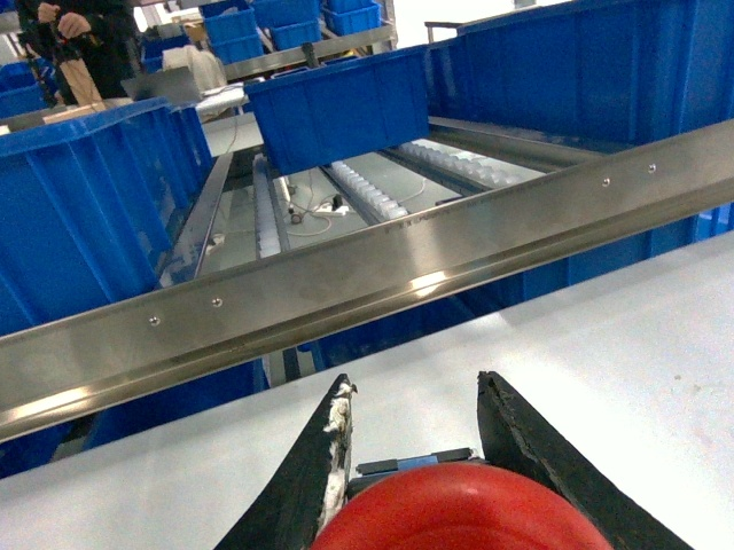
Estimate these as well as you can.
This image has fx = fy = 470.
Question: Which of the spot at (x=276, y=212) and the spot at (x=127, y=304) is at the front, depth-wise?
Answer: spot at (x=127, y=304)

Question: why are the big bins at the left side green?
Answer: they aren't green, the big bins on the left are blue.

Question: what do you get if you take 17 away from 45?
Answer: taking 17 away from 45 leaves 28.

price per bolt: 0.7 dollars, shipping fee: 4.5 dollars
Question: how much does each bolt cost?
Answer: 0.7 dollars

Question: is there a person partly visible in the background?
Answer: yes, there is

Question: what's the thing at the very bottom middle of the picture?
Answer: a rounded red object

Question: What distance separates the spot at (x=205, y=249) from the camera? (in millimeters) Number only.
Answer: 481

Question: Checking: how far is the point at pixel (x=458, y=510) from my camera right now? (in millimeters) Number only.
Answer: 65

